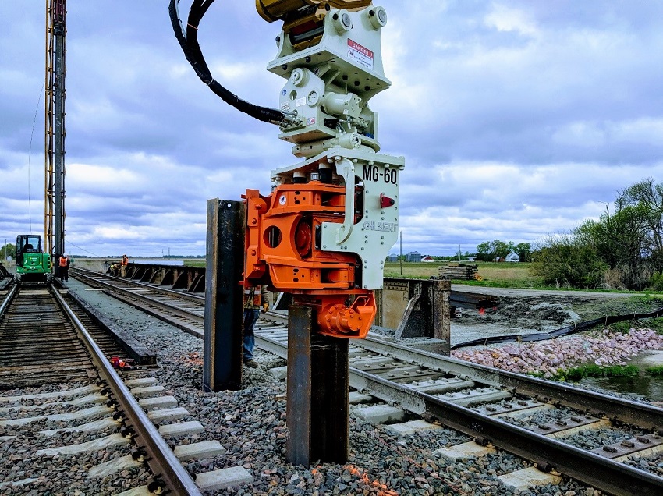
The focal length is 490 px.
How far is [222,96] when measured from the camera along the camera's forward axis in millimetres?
3898

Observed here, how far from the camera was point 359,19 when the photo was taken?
4.18 m

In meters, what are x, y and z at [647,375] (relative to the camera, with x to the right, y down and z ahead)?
(5.58, 2.26, 8.73)

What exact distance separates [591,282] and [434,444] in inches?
997

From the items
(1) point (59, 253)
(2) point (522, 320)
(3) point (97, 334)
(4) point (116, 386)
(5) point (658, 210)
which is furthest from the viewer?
(1) point (59, 253)

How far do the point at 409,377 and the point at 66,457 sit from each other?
405 cm

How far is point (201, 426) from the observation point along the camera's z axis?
4.48 metres

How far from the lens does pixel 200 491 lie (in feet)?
10.3

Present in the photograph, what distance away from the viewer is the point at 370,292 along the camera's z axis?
12.5 feet

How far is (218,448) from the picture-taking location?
3982 mm

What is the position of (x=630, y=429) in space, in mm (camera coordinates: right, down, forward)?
(2855, 1731, 4707)

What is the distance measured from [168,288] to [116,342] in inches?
536

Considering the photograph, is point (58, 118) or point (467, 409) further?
point (58, 118)

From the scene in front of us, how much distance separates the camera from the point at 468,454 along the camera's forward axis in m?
4.10

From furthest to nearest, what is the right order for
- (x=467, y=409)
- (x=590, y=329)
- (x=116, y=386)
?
(x=590, y=329), (x=116, y=386), (x=467, y=409)

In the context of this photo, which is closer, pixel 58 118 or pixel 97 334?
pixel 97 334

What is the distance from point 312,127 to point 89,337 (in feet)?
21.6

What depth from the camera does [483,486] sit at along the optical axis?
3576mm

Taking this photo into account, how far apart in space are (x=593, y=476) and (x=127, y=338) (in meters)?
7.22

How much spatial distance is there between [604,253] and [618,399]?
1032 inches

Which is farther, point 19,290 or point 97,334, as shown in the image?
point 19,290

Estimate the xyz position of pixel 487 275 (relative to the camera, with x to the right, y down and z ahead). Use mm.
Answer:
(11536, 2042, 36375)

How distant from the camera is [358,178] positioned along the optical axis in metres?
3.64
